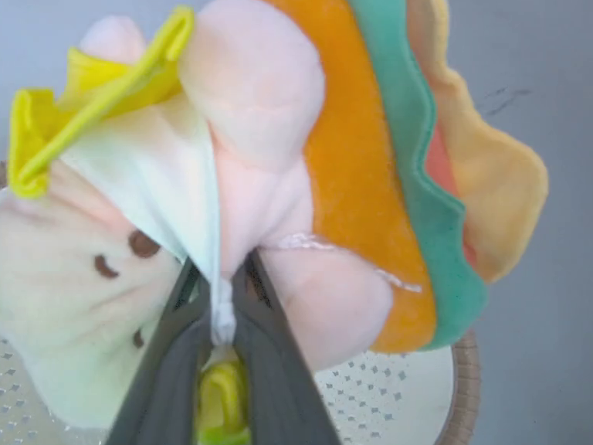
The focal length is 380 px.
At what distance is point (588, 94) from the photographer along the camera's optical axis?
52.9cm

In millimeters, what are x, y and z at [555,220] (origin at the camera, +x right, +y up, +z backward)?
(280, 2, -455)

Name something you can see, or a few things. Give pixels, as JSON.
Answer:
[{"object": "plush laundry", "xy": [284, 164]}]

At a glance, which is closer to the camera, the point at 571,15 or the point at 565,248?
the point at 565,248

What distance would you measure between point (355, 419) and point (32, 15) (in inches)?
11.96

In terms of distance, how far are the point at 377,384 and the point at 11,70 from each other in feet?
0.992

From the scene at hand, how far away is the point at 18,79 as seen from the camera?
0.201 meters

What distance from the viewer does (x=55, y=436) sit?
258 millimetres

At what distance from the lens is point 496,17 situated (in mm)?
534

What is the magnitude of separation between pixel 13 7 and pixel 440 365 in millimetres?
292

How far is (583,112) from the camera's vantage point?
51.7 centimetres

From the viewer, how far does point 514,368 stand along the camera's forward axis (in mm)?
390

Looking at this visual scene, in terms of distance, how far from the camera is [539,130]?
1.610 feet

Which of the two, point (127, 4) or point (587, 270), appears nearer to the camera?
point (127, 4)

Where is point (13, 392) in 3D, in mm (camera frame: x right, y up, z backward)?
(-202, -123, -236)

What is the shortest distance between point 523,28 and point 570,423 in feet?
1.553

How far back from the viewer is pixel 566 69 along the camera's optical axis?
1.752 ft

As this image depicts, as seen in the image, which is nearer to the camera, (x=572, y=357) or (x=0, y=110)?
(x=0, y=110)
